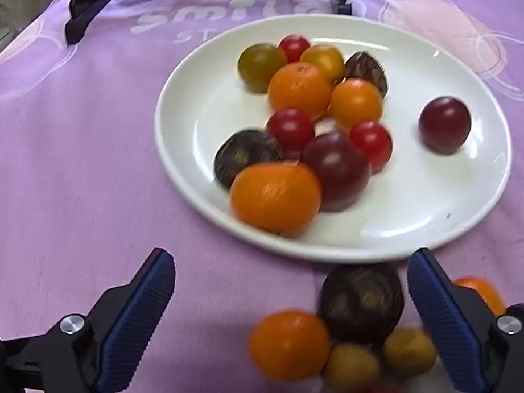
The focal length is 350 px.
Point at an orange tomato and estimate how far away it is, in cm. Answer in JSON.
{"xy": [290, 344], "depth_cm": 13.4}
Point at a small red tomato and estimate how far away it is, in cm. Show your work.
Location: (372, 139)
Endpoints: (359, 123), (387, 161)
Size in the image = sqrt((387 - 359)**2 + (161 - 123)**2) = 47 px
True size ~ 3.0 cm
Distance = focal length * true size / size in the image = 350 * 3.0 / 47 = 22.3 cm
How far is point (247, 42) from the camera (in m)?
0.301
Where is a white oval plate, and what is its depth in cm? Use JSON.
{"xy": [429, 197], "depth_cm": 21.3}
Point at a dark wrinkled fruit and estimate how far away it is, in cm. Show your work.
Location: (249, 146)
Endpoints: (214, 170), (273, 138)
Size in the image = sqrt((273 - 214)**2 + (170 - 138)**2) = 67 px
True size ~ 3.9 cm
Distance = focal length * true size / size in the image = 350 * 3.9 / 67 = 20.4 cm
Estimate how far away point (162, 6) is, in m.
0.399
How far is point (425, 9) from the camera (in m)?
0.395
